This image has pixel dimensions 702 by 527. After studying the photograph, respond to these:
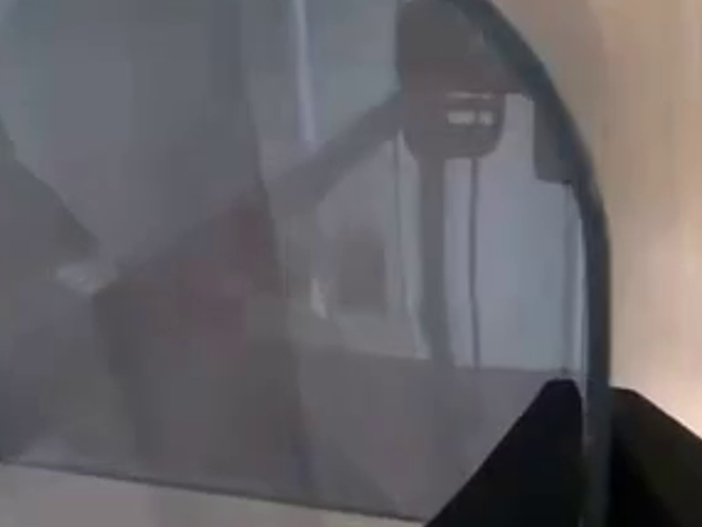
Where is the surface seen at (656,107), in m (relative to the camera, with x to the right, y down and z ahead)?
(0.048, -0.025, 0.119)

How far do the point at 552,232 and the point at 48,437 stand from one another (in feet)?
0.422

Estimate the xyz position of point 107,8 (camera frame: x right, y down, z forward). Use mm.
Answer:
(-40, -43, 145)

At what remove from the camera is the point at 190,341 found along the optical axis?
0.169 meters

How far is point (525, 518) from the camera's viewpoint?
0.065 meters

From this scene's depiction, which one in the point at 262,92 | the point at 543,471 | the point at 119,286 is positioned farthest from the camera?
the point at 119,286

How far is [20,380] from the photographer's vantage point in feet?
0.629

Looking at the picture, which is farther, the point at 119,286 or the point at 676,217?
the point at 119,286

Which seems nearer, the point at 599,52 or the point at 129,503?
the point at 599,52

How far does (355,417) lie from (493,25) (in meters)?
0.081

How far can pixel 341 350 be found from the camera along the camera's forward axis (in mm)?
157

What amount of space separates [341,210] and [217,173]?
2.3 cm

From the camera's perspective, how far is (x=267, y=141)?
0.144 m

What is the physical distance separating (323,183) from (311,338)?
0.032 m

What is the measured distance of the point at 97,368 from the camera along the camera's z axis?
0.182 meters

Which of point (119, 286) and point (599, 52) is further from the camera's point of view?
point (119, 286)

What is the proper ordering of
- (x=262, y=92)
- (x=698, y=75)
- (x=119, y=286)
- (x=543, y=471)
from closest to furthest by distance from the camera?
(x=543, y=471)
(x=698, y=75)
(x=262, y=92)
(x=119, y=286)

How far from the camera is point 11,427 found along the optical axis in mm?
200

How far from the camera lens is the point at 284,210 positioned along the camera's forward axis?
14.9 cm

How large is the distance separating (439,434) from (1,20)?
0.354 feet

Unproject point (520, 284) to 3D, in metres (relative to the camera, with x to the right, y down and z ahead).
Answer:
(0.030, 0.004, 0.137)

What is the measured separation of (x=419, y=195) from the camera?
137 mm
